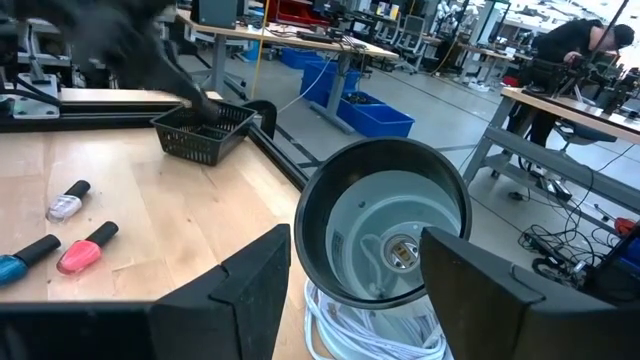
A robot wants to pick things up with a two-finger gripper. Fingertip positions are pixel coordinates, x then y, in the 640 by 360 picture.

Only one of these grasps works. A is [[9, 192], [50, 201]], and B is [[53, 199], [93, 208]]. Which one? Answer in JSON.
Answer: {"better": "B", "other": "misses"}

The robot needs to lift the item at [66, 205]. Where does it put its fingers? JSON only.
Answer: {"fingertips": [[41, 207], [95, 198]]}

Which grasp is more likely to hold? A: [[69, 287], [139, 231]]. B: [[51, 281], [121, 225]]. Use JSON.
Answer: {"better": "B", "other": "slips"}

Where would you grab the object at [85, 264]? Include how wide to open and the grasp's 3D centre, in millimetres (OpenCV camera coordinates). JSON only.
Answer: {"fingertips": [[57, 278], [119, 228]], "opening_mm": 75, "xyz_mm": [-223, 66, 311]}

